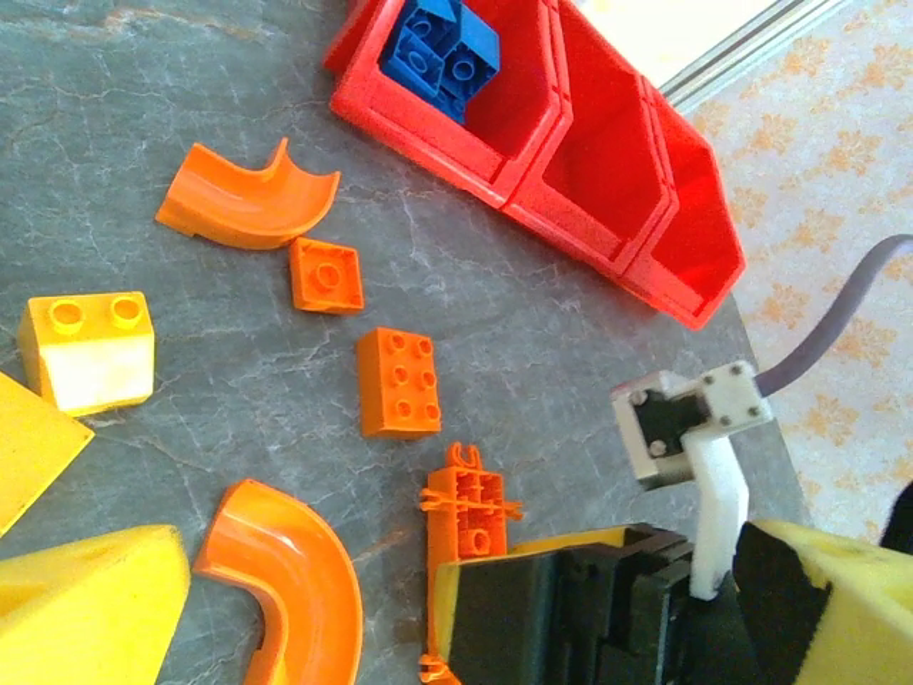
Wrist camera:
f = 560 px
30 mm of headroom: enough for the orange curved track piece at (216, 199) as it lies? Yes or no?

Yes.

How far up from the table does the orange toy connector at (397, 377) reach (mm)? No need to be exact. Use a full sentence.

The orange toy connector at (397, 377) rises 23 mm from the table.

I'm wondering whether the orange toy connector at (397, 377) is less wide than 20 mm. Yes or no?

No.

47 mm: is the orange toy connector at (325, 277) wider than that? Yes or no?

No.

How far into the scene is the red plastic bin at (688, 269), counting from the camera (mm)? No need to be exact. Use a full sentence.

The camera is separated from the red plastic bin at (688, 269) by 501 mm.

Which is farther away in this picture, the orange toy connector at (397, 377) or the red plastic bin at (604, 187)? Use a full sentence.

Of the pair the orange toy connector at (397, 377) and the red plastic bin at (604, 187), the one farther out is the red plastic bin.

